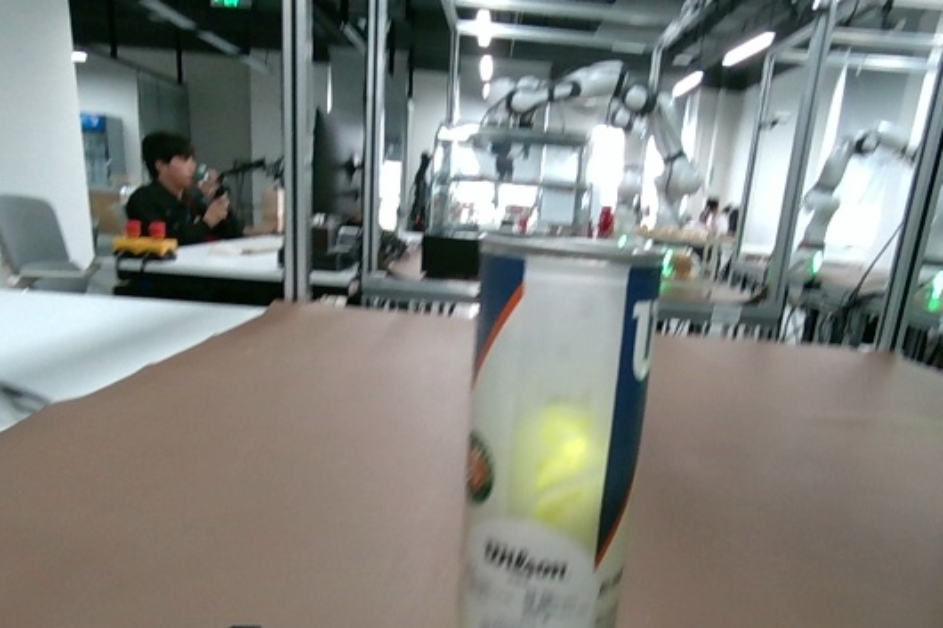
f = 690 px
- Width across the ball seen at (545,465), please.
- Around 4 cm.
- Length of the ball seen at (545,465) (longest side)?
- Around 5 cm.
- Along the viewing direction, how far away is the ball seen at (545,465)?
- Around 27 cm.
